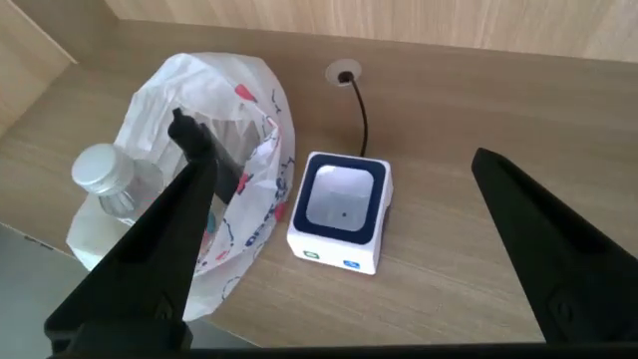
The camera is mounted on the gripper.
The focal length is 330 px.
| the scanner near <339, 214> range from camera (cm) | 33 |
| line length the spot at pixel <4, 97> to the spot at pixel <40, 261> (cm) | 108 |
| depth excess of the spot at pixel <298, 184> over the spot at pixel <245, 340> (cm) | 8 |
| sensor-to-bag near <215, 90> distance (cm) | 44 |
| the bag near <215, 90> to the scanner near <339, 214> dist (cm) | 25 |
